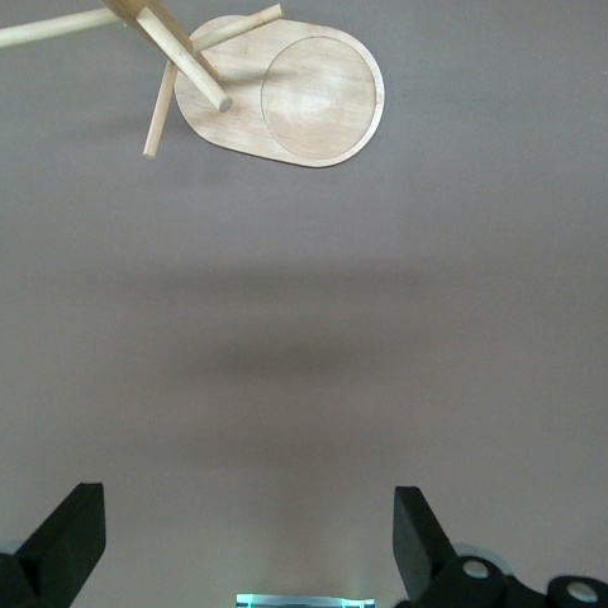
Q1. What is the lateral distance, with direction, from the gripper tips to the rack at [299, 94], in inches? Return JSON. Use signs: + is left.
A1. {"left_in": -1.1}

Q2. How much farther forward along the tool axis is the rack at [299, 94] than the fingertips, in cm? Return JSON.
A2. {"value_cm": 36.5}

